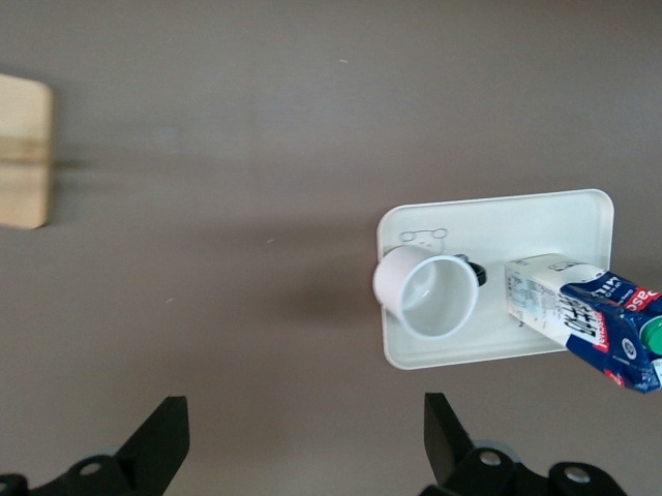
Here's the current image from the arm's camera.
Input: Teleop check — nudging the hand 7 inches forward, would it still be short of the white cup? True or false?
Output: true
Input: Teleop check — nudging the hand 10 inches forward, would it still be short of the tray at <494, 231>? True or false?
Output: true
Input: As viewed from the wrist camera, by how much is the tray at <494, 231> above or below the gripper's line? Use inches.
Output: I'd say 2 inches up.
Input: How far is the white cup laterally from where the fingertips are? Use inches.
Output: Approximately 5 inches right.
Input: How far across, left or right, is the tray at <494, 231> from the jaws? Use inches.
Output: 8 inches right.
